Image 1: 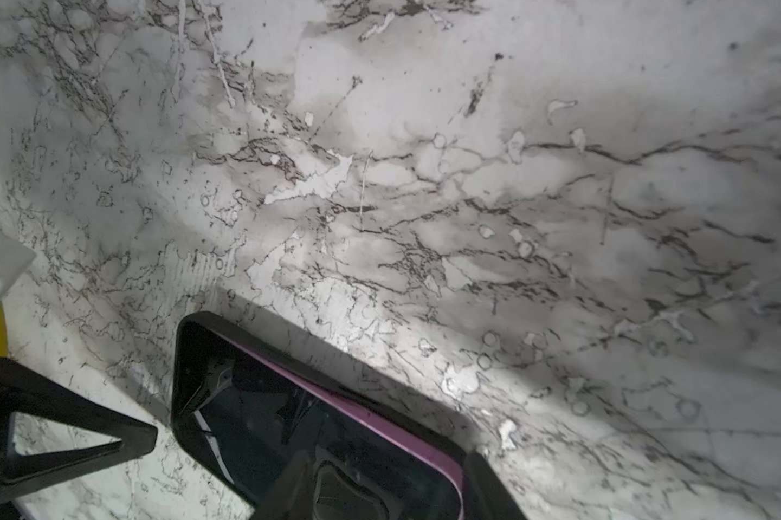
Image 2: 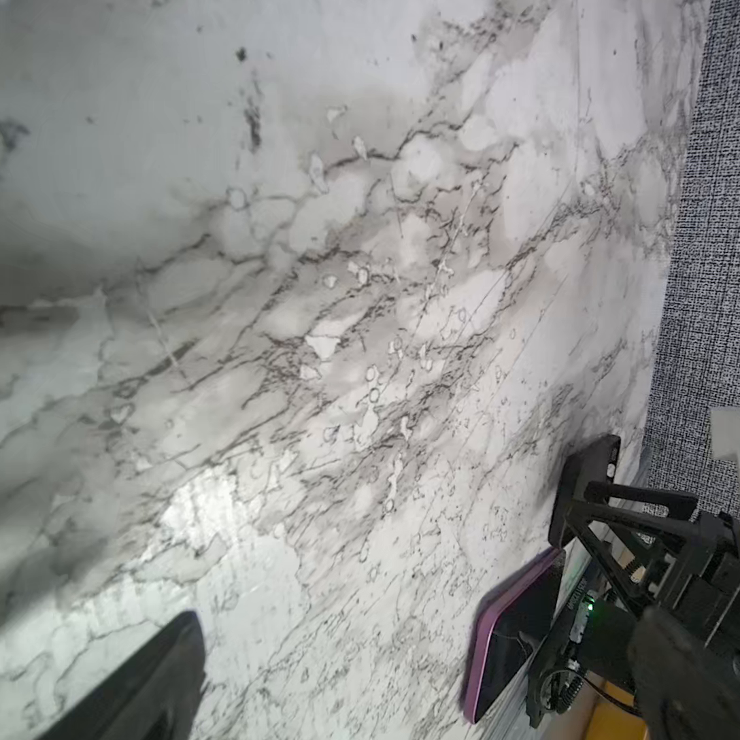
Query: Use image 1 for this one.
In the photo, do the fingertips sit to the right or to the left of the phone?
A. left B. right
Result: B
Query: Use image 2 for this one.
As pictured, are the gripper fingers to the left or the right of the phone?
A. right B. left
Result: B
